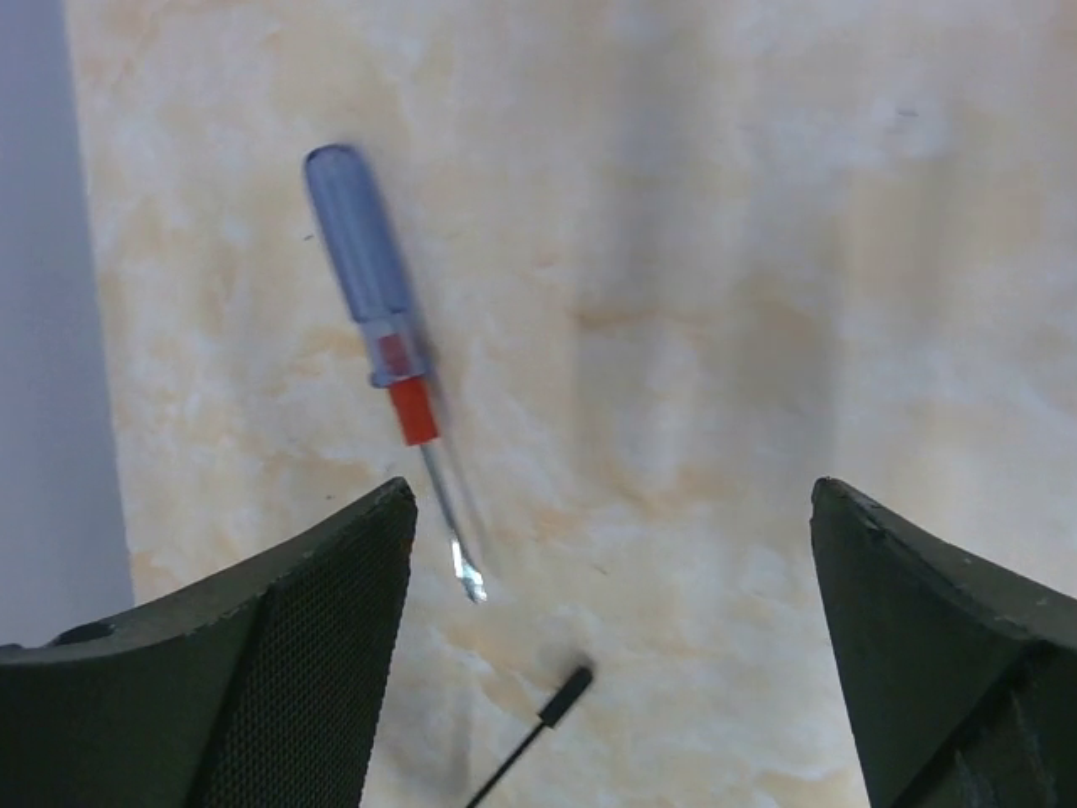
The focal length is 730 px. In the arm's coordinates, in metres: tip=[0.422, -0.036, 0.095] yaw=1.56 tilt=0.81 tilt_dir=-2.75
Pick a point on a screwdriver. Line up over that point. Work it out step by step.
Screwdriver: at (347, 202)
Spot straight below the gripper: (712, 435)
Error right in the image ≈ -0.122 m
Error up in the image ≈ 0.073 m
Image right, in the arm's axes = (cos(yaw), sin(yaw)) = (cos(1.56), sin(1.56)) = (0.011, 1.000)
Image up, in the arm's axes = (-sin(yaw), cos(yaw)) = (-1.000, 0.011)
Move = error right * image right + error up * image up = -0.122 * (0.011, 1.000) + 0.073 * (-1.000, 0.011) = (-0.074, -0.121) m
New position = tip + move = (0.422, -0.036) + (-0.074, -0.121) = (0.348, -0.157) m
Distance to move = sqrt((-0.074)^2 + (-0.121)^2) = 0.142 m
Lined up before the move (within 0.02 m)? 0.142 >= 0.02, so no
